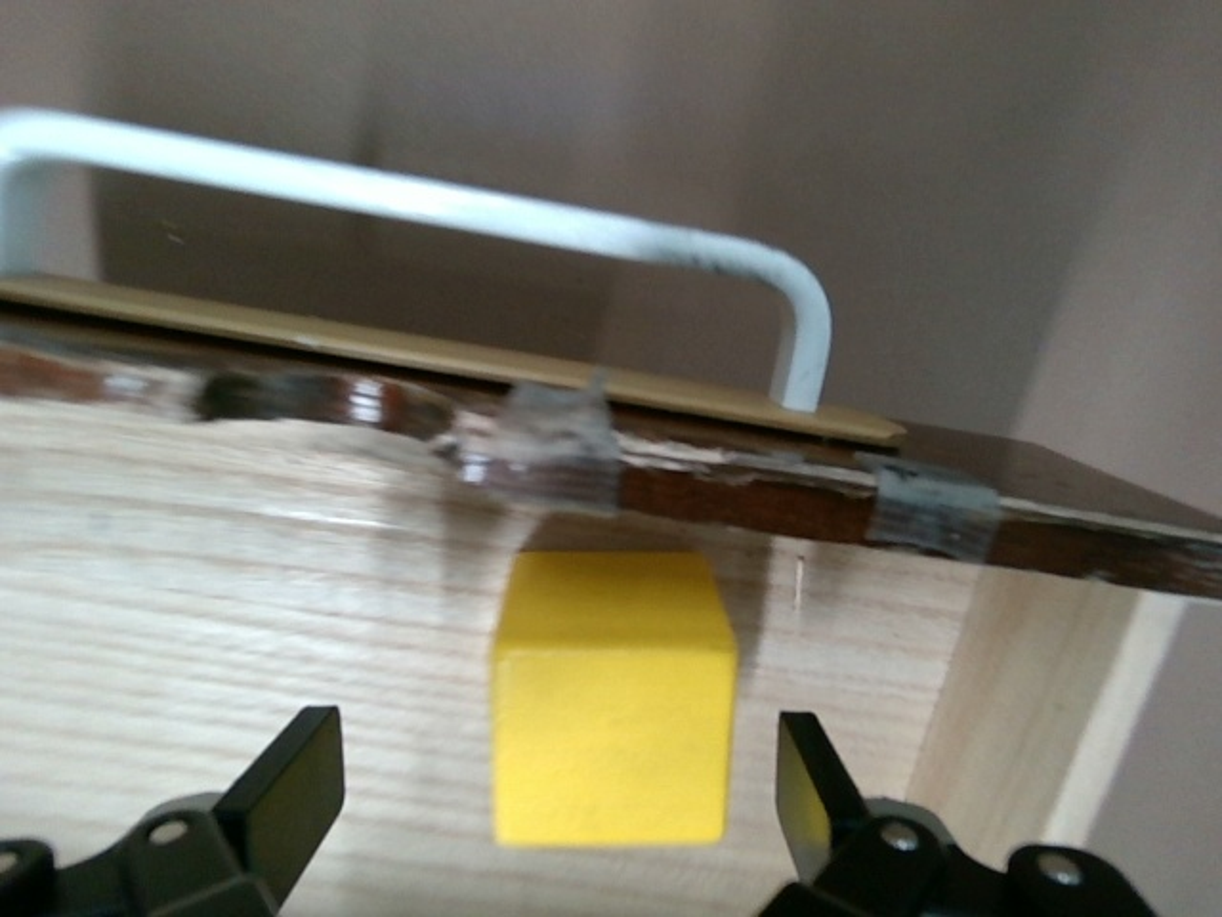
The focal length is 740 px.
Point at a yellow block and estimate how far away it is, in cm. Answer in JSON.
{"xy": [611, 700], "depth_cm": 14.8}
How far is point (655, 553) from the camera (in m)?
0.190
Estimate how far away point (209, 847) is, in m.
0.103
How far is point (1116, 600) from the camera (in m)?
0.157
